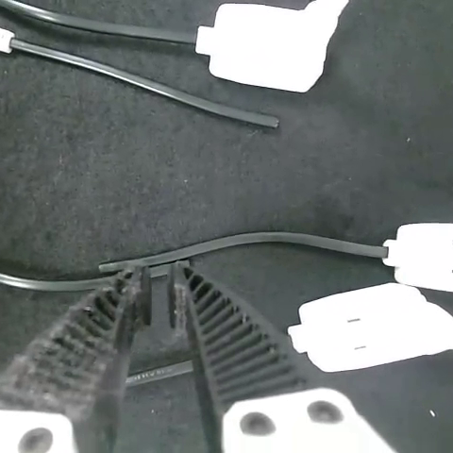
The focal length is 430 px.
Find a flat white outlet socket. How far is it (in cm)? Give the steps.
Position in the image: (444, 260)
Opposite edges: (436, 289), (439, 223)
Span in pixels = √((439 − 436)² + (289 − 223)²) = 66 px
Actual span ≈ 2.8 cm
Distance = focal length × actual span / span in pixels = 430 × 2.8 / 66 = 18.2 cm
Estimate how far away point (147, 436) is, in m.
0.192
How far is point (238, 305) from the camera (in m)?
0.109
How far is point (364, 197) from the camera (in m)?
0.198
